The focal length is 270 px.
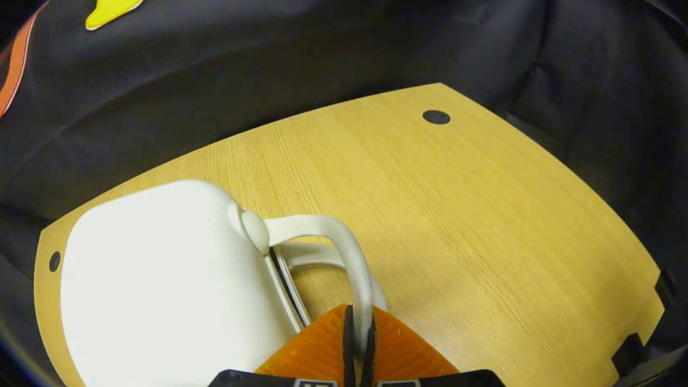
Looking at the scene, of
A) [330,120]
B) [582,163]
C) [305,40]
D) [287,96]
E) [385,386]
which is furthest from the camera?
[582,163]

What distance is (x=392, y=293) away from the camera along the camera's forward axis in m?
0.211

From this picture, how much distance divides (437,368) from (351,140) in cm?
32.8

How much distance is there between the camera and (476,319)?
7.17 inches

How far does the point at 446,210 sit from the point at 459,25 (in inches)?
14.63

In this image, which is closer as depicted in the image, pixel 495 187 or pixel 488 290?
pixel 488 290

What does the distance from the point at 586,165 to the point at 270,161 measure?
739 mm

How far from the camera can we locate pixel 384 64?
35.7 cm

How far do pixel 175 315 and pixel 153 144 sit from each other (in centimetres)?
28.9

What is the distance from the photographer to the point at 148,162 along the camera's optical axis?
298 millimetres

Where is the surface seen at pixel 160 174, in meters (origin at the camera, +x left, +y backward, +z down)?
(0.291, -0.338, -0.035)

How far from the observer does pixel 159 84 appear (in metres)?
0.232

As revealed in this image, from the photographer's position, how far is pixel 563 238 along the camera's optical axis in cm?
22.4

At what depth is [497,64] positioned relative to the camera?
0.432 metres

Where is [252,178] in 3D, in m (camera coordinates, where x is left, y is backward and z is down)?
(0.117, -0.321, -0.022)

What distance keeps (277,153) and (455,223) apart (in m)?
0.251

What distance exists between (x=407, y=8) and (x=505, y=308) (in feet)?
1.473

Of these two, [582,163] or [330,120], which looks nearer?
[330,120]

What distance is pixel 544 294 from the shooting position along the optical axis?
0.611 ft

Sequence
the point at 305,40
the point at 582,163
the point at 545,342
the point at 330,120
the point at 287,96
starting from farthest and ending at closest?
the point at 582,163
the point at 330,120
the point at 287,96
the point at 305,40
the point at 545,342

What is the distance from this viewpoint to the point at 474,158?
32.0cm

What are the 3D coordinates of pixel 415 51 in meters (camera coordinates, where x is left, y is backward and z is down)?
(-0.110, -0.354, -0.262)

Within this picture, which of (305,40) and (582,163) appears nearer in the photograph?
(305,40)
